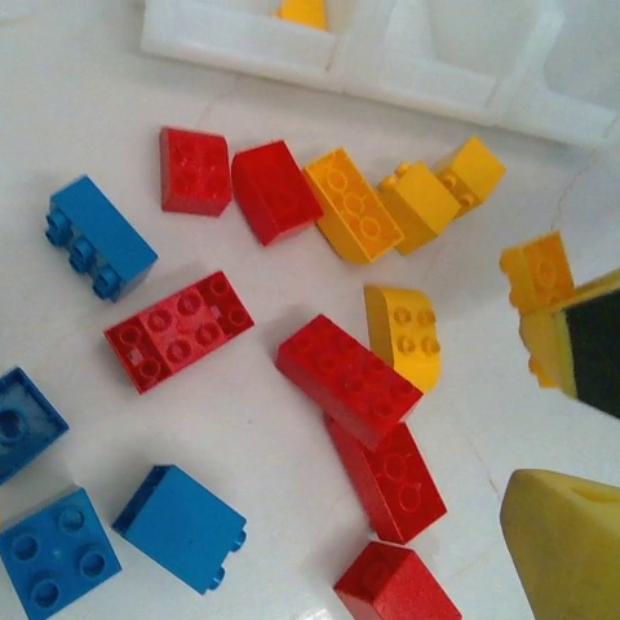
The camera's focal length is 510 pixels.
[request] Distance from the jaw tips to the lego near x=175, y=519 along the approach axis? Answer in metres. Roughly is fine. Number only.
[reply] 0.07
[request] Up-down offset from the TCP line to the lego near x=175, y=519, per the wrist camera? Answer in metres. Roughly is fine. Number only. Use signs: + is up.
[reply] -0.08
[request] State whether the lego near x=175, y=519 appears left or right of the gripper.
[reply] left
